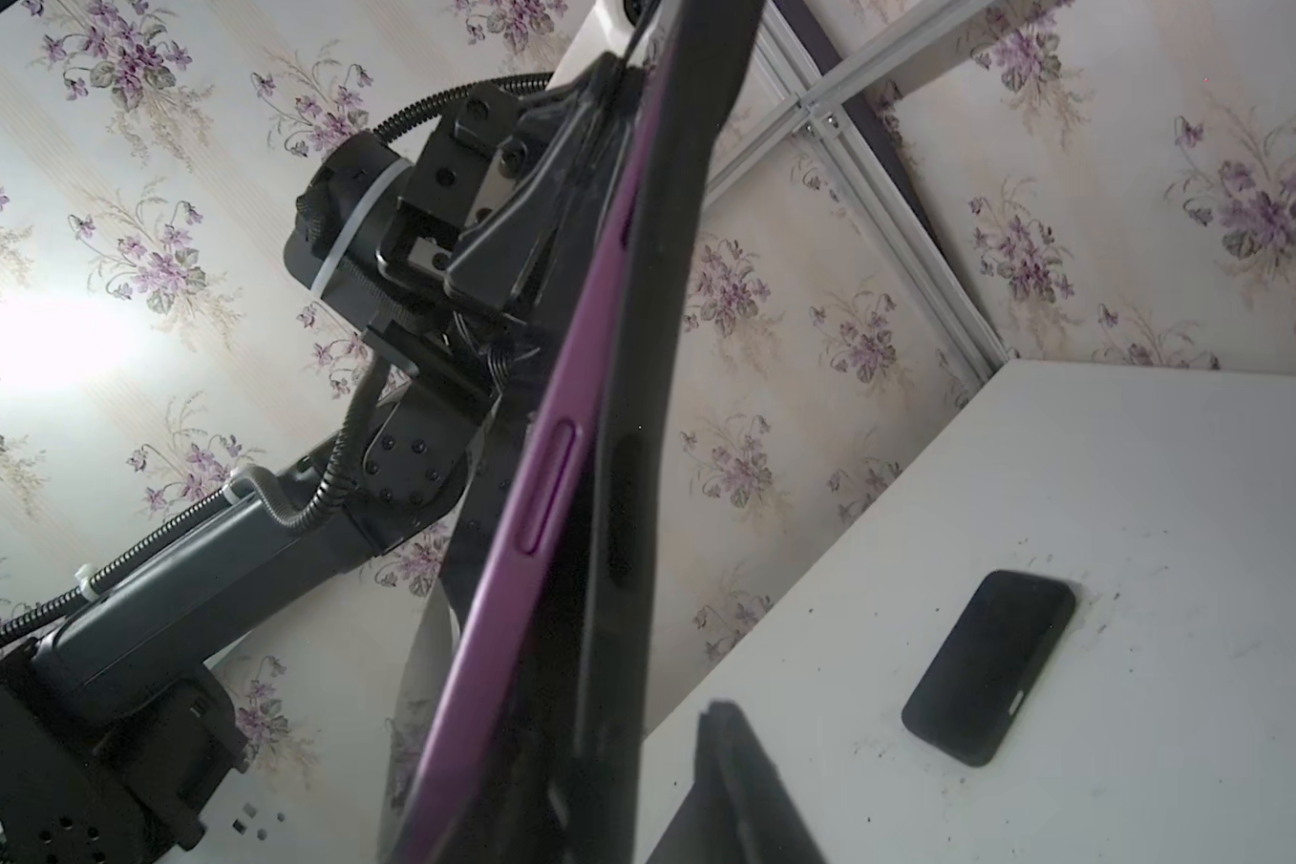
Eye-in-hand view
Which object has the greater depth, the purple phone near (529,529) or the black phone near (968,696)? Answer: black phone
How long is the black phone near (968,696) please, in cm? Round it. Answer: 15
